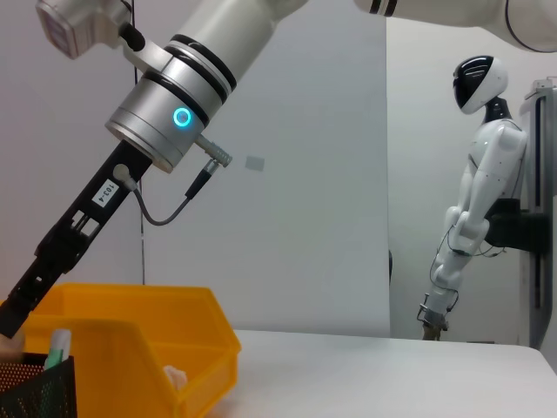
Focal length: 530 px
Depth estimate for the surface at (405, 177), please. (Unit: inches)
Around 97.6 in.
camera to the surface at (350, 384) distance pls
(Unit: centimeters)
Around 60.8 cm.
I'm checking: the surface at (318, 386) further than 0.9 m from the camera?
No.
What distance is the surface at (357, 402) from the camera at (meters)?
Around 0.557 m.
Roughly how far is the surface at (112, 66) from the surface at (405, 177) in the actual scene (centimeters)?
Around 186.8 cm.
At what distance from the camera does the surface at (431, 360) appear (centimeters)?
Around 68.1 cm.
